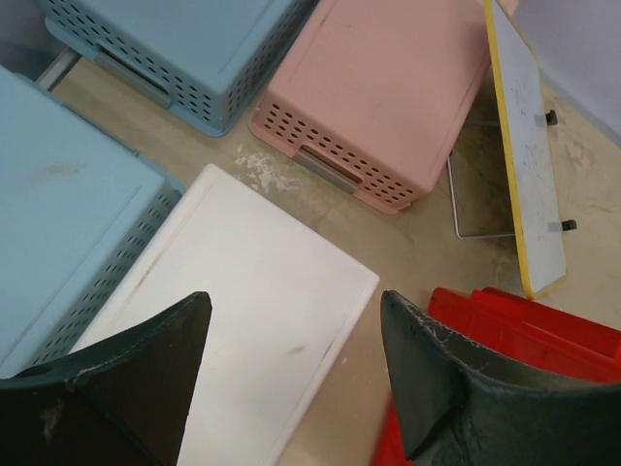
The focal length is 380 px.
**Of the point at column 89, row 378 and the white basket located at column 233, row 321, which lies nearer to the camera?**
The point at column 89, row 378.

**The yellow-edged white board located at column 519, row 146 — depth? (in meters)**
0.363 meters.

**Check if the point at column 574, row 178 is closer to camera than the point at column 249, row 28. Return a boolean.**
False

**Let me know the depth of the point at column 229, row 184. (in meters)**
0.327 meters.

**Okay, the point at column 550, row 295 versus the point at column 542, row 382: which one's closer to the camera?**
The point at column 542, row 382.

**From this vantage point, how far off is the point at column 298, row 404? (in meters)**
0.326 meters.

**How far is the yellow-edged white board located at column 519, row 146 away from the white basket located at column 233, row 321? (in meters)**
0.315 meters.

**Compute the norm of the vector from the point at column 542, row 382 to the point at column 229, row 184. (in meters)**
0.295 meters.

